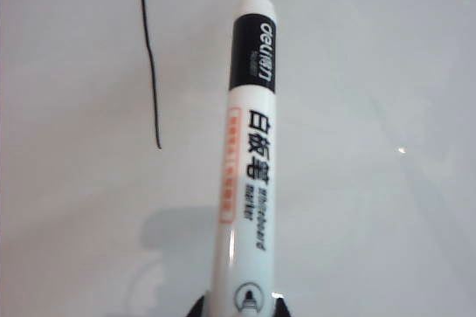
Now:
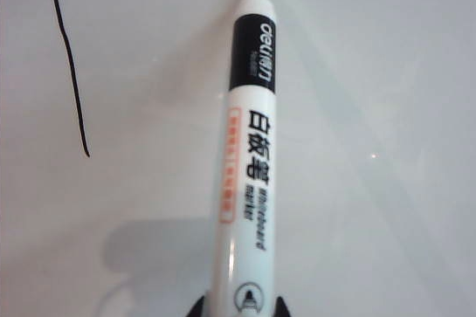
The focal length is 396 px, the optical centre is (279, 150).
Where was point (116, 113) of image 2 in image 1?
[186, 114]
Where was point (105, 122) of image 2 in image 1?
[176, 122]
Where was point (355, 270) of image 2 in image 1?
[381, 257]
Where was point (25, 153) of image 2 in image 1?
[106, 143]
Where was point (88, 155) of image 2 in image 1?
[159, 148]
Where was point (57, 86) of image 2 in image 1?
[138, 90]
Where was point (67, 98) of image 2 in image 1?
[146, 100]
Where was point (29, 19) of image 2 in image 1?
[120, 36]
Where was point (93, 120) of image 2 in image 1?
[167, 119]
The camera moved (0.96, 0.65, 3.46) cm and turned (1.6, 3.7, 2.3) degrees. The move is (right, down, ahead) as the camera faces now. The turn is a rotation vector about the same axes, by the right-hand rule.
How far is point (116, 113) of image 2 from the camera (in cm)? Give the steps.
Same point in image 1: (186, 114)
Lens distortion: small
With the camera's turn undone = (186, 114) rotated by (-1.6, -3.7, -2.3) degrees = (158, 129)
Shift in x = 158 - 116 = 42 px
Pixels from centre = 158 - 279 = -121 px
Depth = (focal length * move right - pixels from centre * move ahead) / shift = (396 * 0.96 - (-121) * 3.46) / 42 = (380.16 - (-418.66)) / 42 = 798.82 / 42 = 19.0 cm
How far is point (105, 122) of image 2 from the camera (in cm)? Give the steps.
Same point in image 1: (176, 122)
Lens distortion: small
With the camera's turn undone = (176, 122) rotated by (-1.6, -3.7, -2.3) degrees = (148, 137)
Shift in x = 148 - 105 = 43 px
Pixels from centre = 148 - 279 = -131 px
Depth = (focal length * move right - pixels from centre * move ahead) / shift = (396 * 0.96 - (-131) * 3.46) / 43 = (380.16 - (-453.26)) / 43 = 833.42 / 43 = 19.4 cm
